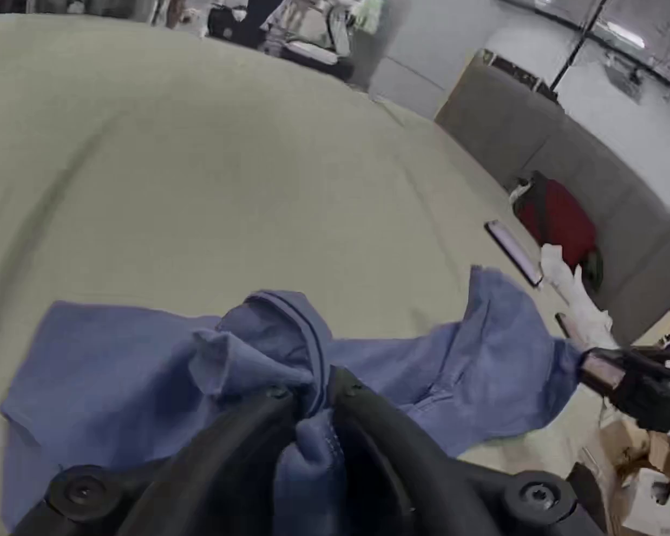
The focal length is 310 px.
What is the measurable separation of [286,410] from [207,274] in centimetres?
14.6

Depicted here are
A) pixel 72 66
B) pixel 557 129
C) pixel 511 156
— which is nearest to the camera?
pixel 72 66

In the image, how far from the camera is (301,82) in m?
0.678

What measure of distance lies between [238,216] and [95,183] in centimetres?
13.2

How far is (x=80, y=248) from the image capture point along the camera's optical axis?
6.40 inches

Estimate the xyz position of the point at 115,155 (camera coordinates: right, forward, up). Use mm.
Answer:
(-210, 230, 105)

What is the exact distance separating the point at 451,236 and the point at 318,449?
425 millimetres

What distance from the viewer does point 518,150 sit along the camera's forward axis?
2.792 ft

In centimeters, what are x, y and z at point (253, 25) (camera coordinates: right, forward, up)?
(-82.2, 248.7, 255.4)

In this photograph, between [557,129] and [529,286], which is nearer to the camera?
[529,286]

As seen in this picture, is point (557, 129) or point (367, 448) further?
point (557, 129)

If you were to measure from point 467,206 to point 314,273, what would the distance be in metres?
0.465

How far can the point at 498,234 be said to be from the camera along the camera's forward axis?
0.562 metres

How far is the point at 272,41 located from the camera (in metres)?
2.842

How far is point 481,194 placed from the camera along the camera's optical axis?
724 mm

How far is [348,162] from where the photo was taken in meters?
0.452

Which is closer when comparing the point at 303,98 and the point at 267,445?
the point at 267,445

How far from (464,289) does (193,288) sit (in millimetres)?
317

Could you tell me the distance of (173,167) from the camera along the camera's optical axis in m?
0.259

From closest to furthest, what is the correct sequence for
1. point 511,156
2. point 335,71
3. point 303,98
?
point 303,98 → point 511,156 → point 335,71

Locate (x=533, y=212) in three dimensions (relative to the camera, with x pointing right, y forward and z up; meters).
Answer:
(0.538, 0.716, 0.137)

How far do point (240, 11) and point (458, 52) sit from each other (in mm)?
2395

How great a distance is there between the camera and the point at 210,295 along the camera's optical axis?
199mm
